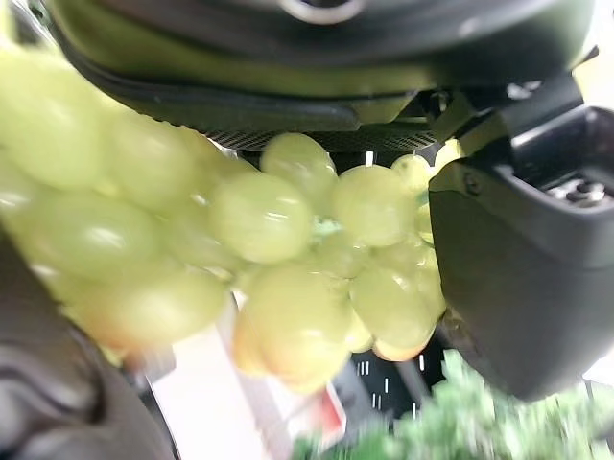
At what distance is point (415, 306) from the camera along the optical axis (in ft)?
0.268

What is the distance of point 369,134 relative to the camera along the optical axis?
0.099 meters

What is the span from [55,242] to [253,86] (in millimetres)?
84

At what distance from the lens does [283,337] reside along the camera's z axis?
0.330ft

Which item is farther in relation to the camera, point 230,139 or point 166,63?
point 230,139

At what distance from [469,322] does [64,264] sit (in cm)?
12.2

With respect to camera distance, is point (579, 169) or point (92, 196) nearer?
point (579, 169)

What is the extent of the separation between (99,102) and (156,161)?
0.079ft

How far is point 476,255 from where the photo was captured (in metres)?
0.065

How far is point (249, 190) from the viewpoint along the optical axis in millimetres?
94

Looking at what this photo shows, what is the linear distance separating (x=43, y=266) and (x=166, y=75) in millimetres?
80

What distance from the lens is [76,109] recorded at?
0.283 feet

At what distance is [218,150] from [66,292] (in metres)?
0.068

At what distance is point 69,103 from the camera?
0.281ft

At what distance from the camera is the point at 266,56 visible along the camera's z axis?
0.047 m

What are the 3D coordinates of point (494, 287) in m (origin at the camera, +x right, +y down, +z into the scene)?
(0.038, 0.010, 0.065)

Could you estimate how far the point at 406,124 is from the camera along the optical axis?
0.085 meters

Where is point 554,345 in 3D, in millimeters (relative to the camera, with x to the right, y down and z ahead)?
(48, 22, 61)

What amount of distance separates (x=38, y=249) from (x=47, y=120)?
3.9cm

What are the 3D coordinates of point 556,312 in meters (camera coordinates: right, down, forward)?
(0.045, 0.014, 0.056)

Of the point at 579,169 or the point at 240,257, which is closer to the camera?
the point at 579,169
